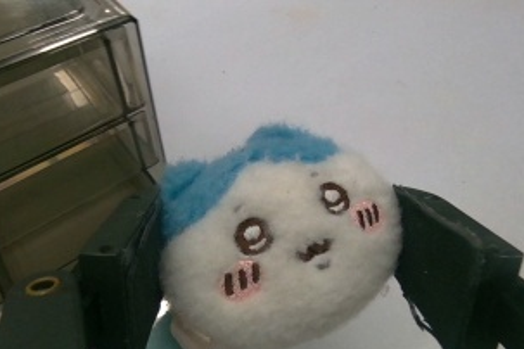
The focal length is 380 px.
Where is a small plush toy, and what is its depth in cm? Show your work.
Position in the image: (279, 260)
Opposite edges: (204, 163), (276, 348)
Size in the image = √((276 − 204)² + (348 − 163)²) = 199 px
Actual size ≈ 4.5 cm
Distance = focal length × actual size ÷ size in the image = 380 × 4.5 ÷ 199 = 8.6 cm
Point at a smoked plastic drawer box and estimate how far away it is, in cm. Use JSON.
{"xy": [4, 147], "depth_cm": 11.2}
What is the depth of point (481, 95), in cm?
24.6
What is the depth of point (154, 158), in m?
0.154
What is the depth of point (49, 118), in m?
0.115
